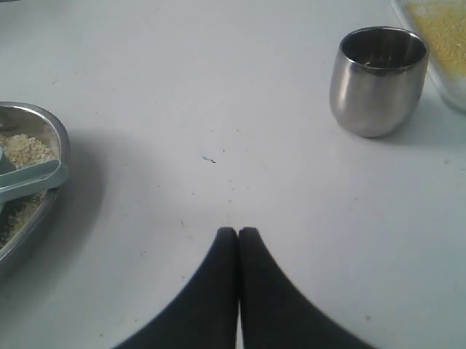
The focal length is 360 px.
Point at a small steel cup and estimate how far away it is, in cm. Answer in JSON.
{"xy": [381, 62], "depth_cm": 32.5}
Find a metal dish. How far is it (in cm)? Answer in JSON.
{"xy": [20, 118], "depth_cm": 34.2}
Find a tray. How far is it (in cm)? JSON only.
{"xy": [450, 83], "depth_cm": 36.7}
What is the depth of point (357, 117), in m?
0.303
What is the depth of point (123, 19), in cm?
55.4
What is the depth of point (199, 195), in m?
0.296
